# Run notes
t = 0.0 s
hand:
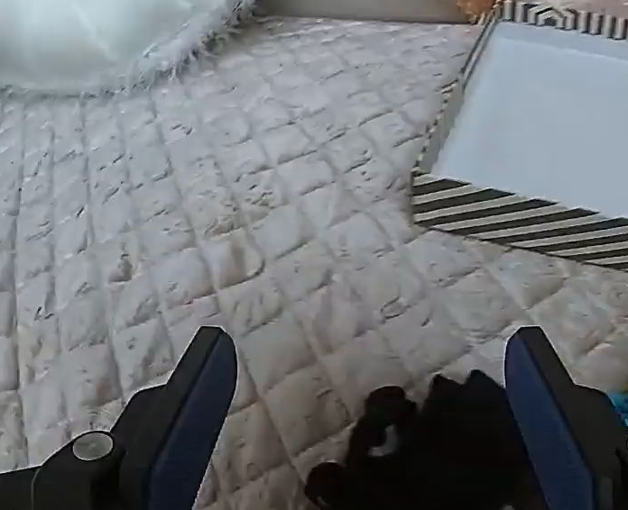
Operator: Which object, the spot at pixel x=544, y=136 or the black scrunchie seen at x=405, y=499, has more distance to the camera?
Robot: The spot at pixel x=544, y=136
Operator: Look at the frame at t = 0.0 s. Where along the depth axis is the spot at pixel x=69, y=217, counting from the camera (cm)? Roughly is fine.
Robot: 34 cm
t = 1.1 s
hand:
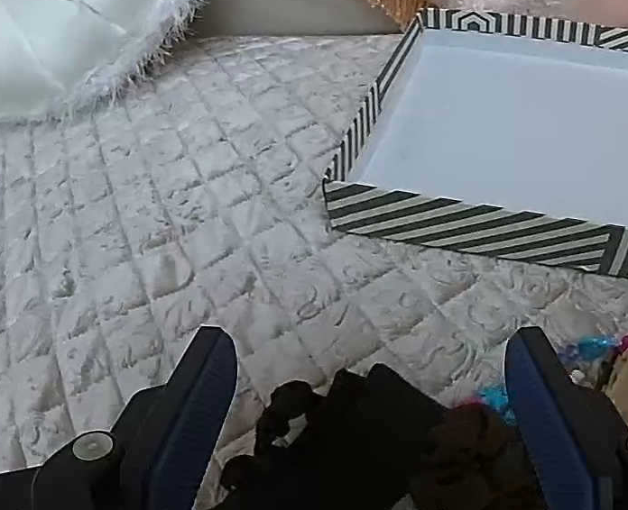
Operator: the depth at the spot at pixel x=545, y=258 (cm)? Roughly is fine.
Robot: 27 cm
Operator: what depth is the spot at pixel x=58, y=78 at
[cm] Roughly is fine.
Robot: 42 cm
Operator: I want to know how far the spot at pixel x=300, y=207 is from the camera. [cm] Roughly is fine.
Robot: 33 cm
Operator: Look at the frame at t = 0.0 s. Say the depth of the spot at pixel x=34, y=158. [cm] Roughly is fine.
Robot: 40 cm
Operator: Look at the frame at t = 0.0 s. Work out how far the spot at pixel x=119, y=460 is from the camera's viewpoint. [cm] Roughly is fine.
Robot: 8 cm
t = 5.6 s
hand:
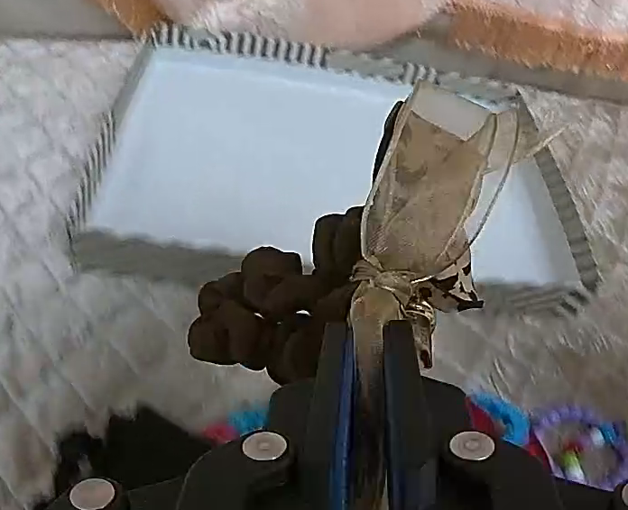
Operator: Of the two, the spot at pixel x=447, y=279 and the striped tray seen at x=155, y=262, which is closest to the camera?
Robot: The spot at pixel x=447, y=279
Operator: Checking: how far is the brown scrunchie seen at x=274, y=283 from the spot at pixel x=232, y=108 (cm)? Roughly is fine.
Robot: 29 cm
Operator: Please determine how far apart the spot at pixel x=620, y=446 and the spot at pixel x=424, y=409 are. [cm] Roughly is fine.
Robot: 27 cm
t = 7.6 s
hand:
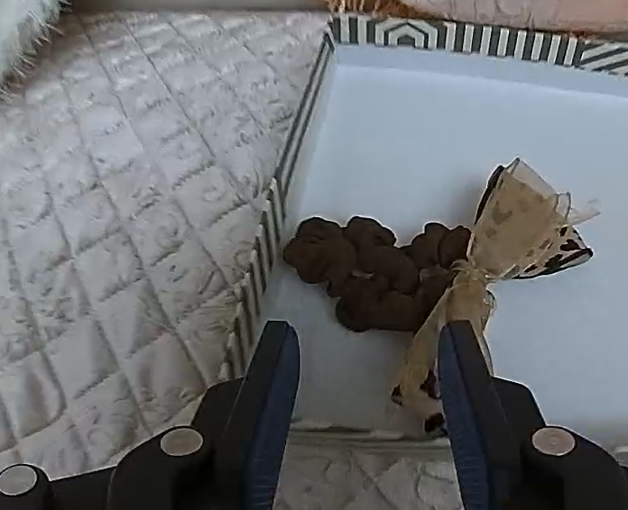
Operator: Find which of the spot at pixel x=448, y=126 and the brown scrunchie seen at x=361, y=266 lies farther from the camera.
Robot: The spot at pixel x=448, y=126
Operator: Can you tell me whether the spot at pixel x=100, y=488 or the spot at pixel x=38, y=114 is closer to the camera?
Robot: The spot at pixel x=100, y=488
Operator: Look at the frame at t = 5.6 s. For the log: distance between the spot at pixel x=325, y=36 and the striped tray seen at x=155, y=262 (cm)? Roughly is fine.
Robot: 28 cm
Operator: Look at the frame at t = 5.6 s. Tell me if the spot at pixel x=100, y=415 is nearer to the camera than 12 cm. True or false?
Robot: False
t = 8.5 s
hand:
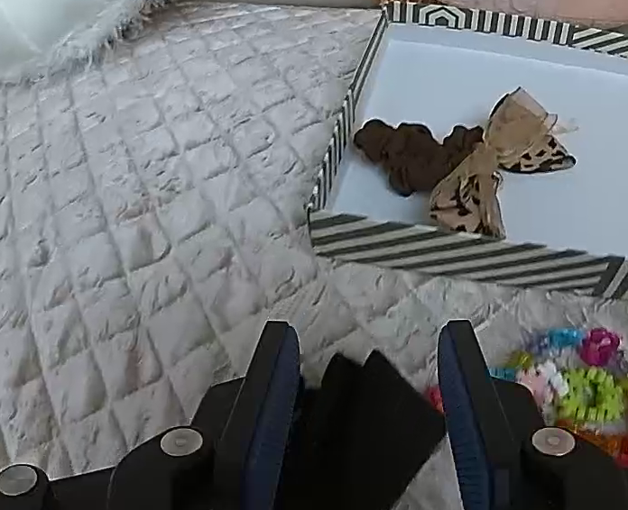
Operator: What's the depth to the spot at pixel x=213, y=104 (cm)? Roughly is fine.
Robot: 39 cm
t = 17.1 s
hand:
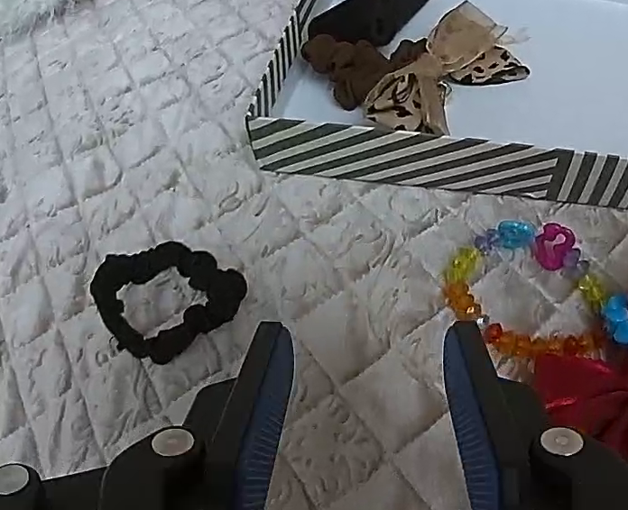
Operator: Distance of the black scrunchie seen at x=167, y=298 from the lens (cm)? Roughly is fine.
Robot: 24 cm
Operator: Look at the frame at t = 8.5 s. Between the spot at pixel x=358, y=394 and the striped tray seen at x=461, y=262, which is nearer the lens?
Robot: The spot at pixel x=358, y=394
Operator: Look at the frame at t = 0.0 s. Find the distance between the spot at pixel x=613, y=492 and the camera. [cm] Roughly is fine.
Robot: 7 cm
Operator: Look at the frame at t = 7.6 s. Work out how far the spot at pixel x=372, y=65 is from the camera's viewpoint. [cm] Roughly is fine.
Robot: 31 cm
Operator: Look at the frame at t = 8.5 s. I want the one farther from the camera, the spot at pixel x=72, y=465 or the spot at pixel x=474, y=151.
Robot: The spot at pixel x=474, y=151
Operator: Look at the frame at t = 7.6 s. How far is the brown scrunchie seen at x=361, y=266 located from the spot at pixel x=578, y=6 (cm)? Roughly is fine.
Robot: 24 cm
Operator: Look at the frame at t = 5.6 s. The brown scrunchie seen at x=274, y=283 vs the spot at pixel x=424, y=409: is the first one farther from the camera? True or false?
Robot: True
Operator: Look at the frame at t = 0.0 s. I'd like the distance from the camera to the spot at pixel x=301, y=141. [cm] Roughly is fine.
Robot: 36 cm
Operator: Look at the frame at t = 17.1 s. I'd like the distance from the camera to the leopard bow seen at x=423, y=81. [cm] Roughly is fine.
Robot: 26 cm
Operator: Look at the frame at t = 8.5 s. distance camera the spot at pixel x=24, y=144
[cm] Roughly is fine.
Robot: 38 cm
